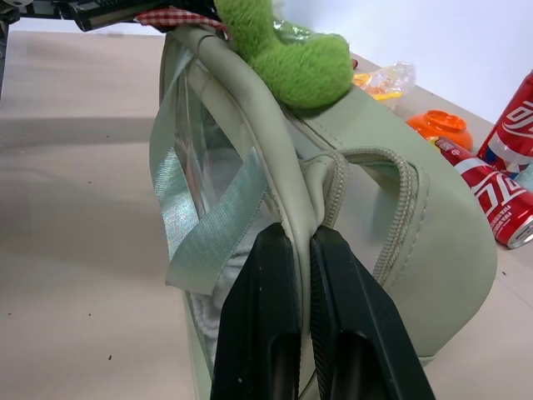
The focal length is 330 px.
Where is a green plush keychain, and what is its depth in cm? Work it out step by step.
Position in the image: (308, 74)
Opposite edges: (226, 24), (348, 88)
Span in the image = sqrt((348 - 226)^2 + (88 - 24)^2) = 138 px
Physical span: about 6.0 cm
Distance = focal length * physical span / span in the image = 330 * 6.0 / 138 = 14.3 cm
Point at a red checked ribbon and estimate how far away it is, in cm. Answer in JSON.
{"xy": [163, 17], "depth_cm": 17.2}
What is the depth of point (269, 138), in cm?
10.1
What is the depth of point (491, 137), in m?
0.37
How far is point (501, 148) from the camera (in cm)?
37.5
